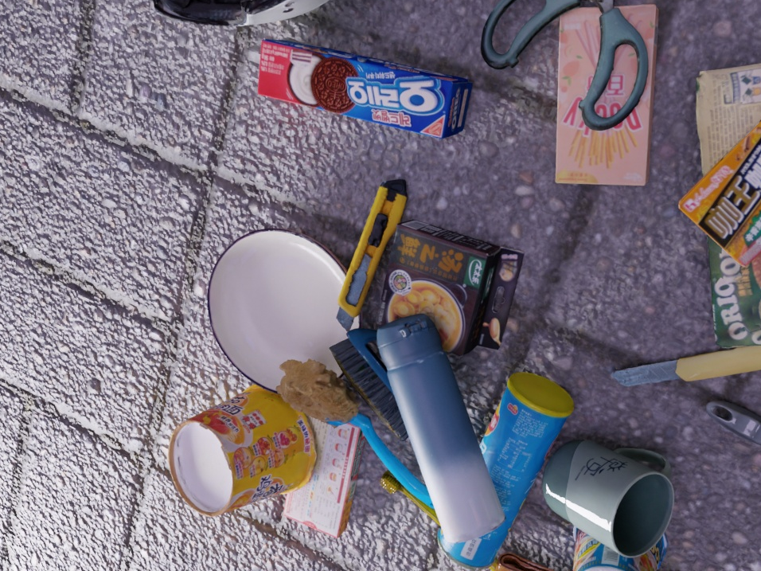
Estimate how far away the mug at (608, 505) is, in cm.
71.6
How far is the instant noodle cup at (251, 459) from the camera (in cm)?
82.6
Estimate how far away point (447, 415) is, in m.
0.680
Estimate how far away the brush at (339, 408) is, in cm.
79.4
